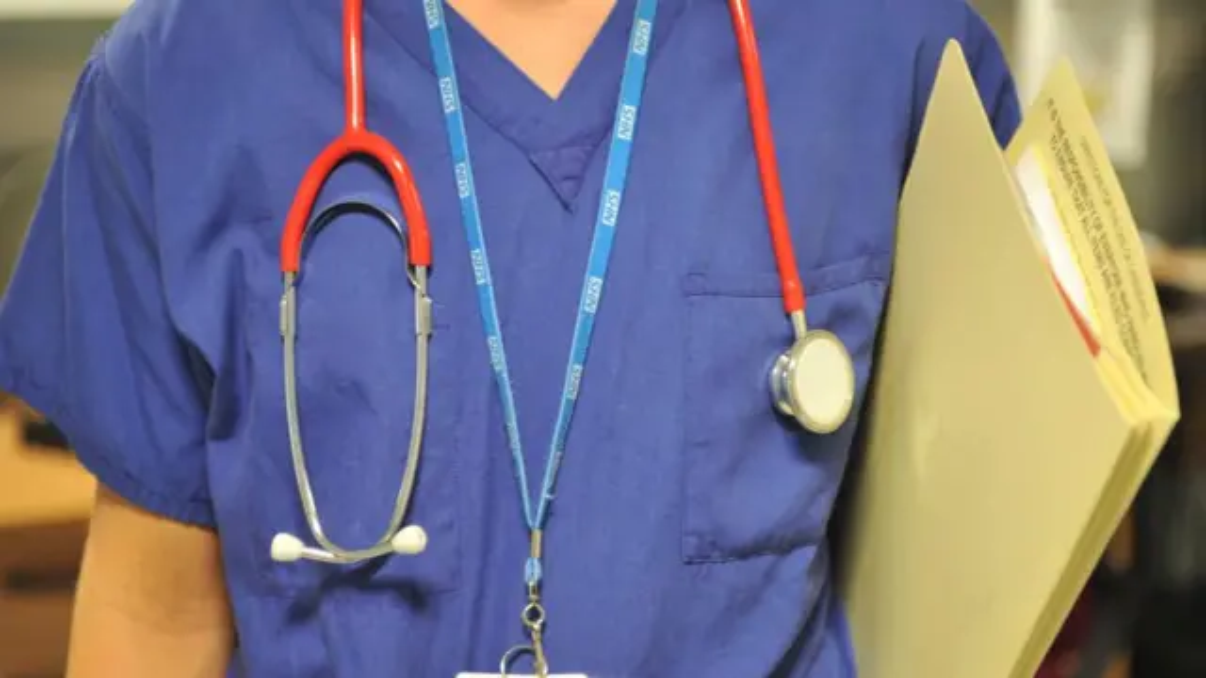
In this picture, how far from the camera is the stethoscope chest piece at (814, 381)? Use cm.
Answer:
roughly 91.2 cm
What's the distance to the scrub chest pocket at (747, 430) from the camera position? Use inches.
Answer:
roughly 36.3 in
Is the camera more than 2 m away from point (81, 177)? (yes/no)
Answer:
no
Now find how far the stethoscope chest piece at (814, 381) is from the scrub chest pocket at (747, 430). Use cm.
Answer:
roughly 3.9 cm
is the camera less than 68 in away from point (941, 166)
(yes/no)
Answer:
yes
